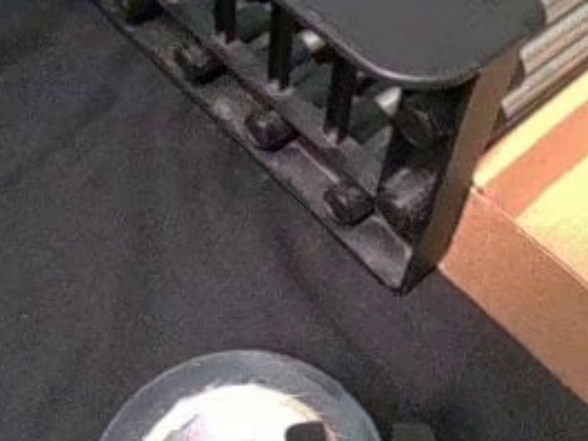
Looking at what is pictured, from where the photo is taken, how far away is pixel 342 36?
152 millimetres

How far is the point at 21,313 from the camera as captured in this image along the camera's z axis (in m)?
0.216

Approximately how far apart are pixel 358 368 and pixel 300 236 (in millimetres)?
40

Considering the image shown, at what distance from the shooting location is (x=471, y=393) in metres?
0.208

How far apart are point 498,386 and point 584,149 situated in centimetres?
7.6

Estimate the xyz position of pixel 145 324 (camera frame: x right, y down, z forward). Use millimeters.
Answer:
(-36, 25, 215)

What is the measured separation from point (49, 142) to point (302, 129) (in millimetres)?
72

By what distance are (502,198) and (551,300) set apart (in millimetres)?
30

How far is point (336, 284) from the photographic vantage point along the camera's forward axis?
0.223 m

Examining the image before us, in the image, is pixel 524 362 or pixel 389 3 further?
pixel 524 362

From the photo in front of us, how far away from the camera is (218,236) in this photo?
0.230m

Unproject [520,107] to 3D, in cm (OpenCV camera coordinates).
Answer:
(5.3, -2.7, 20.1)

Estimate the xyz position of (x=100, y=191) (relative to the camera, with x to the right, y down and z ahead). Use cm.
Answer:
(-5.2, -0.8, 23.7)

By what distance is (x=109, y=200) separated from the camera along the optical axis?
23.5 cm

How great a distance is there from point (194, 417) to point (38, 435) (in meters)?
0.036

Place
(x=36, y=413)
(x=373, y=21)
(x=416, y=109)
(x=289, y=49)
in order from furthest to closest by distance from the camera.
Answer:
(x=289, y=49)
(x=36, y=413)
(x=416, y=109)
(x=373, y=21)

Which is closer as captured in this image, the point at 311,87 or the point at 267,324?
the point at 267,324

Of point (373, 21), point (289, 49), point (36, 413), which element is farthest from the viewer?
point (289, 49)

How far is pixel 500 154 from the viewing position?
0.200m

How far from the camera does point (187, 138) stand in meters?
0.249

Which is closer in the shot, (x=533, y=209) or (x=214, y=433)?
(x=214, y=433)

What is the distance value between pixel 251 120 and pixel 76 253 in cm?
5.7

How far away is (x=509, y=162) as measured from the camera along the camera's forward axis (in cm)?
20.0
